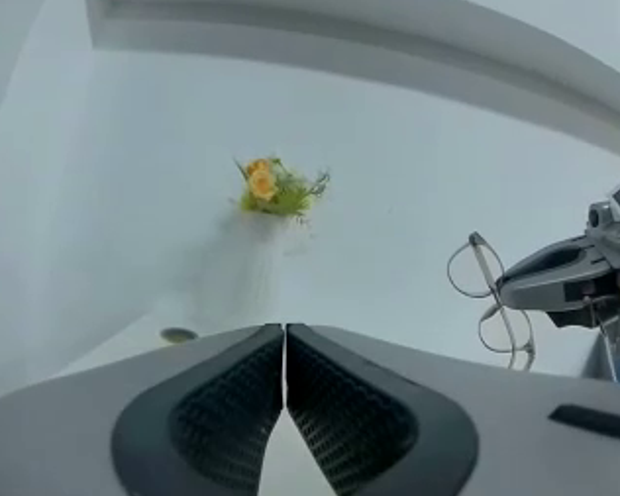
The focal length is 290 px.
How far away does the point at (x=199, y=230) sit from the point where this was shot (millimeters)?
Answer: 583 mm
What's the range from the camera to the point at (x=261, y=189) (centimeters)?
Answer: 42.0 cm
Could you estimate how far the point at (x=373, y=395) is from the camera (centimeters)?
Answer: 7.4 cm
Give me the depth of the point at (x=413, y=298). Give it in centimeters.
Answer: 64.5 cm
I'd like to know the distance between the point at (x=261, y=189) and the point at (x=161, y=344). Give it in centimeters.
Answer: 30.4 cm
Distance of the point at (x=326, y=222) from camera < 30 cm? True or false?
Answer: false
